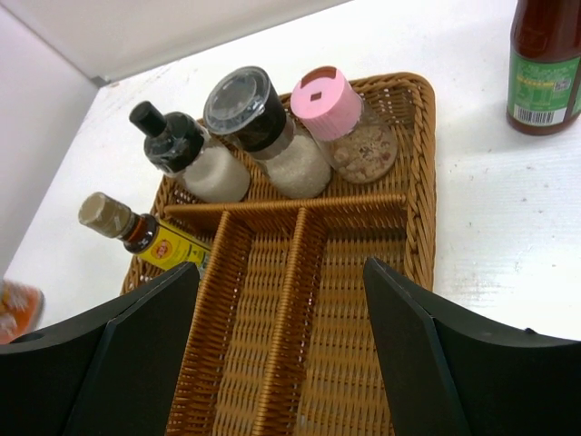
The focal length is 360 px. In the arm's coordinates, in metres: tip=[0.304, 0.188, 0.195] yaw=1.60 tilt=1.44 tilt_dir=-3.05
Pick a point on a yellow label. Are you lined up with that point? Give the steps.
Yellow label: at (174, 247)
Where the gripper would land if lowered vertically: (389, 347)
Offset right in the picture ≈ -0.156 m
Offset up in the picture ≈ 0.087 m
Picture right, in the arm's axes = (cos(yaw), sin(yaw)) = (cos(1.60), sin(1.60)) = (-0.029, 1.000)
Picture up, in the arm's axes = (-sin(yaw), cos(yaw)) = (-1.000, -0.029)
Move = offset right · picture right + offset up · picture up = -0.156 · (-0.029, 1.000) + 0.087 · (-1.000, -0.029) = (-0.082, -0.159) m
Goal = tip + move = (0.304, 0.188) + (-0.082, -0.159) = (0.222, 0.029) m
Distance to move = √((-0.082)² + (-0.159)²) = 0.179 m
Lined up (within 0.02 m)? 0.179 ≥ 0.02, so no
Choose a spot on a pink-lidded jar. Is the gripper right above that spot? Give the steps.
Pink-lidded jar: at (356, 141)
Where the gripper would land if lowered vertically: (389, 347)
Offset right in the picture ≈ 0.016 m, after correcting for the viewing angle (in raw pixels, the point is left of the landing spot)
Offset up in the picture ≈ 0.146 m
Picture right, in the arm's axes = (cos(yaw), sin(yaw)) = (cos(1.60), sin(1.60)) = (-0.029, 1.000)
Picture up, in the arm's axes = (-sin(yaw), cos(yaw)) = (-1.000, -0.029)
Move = offset right · picture right + offset up · picture up = 0.016 · (-0.029, 1.000) + 0.146 · (-1.000, -0.029) = (-0.146, 0.012) m
Goal = tip + move = (0.304, 0.188) + (-0.146, 0.012) = (0.158, 0.200) m
Distance to move = √((-0.146)² + 0.012²) = 0.146 m
Lined up (within 0.02 m)? 0.146 ≥ 0.02, so no
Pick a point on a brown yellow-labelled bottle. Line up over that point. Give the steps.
Brown yellow-labelled bottle: at (148, 236)
Where the gripper would land if lowered vertically: (389, 347)
Offset right in the picture ≈ -0.157 m
Offset up in the picture ≈ 0.083 m
Picture right, in the arm's axes = (cos(yaw), sin(yaw)) = (cos(1.60), sin(1.60)) = (-0.029, 1.000)
Picture up, in the arm's axes = (-sin(yaw), cos(yaw)) = (-1.000, -0.029)
Move = offset right · picture right + offset up · picture up = -0.157 · (-0.029, 1.000) + 0.083 · (-1.000, -0.029) = (-0.078, -0.159) m
Goal = tip + move = (0.304, 0.188) + (-0.078, -0.159) = (0.226, 0.029) m
Distance to move = √((-0.078)² + (-0.159)²) = 0.177 m
Lined up before the move (within 0.02 m)? 0.177 ≥ 0.02, so no
